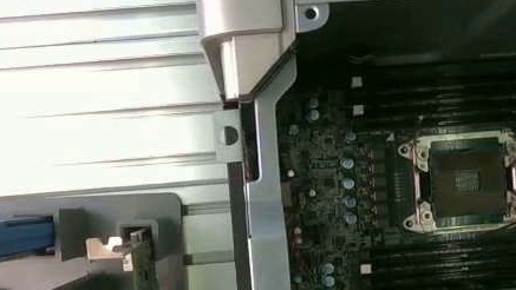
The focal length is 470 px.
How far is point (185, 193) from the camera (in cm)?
37.1
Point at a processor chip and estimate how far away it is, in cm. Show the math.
Position in the image: (469, 186)
Endpoints: (431, 186), (506, 179)
Span in the image = sqrt((506 - 431)^2 + (186 - 179)^2) = 75 px
True span: about 5.8 cm
Depth = focal length * true span / span in the image = 470 * 5.8 / 75 = 36.3 cm
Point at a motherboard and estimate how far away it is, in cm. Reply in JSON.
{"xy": [466, 210], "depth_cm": 35.2}
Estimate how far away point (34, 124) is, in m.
0.368
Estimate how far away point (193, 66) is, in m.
0.367
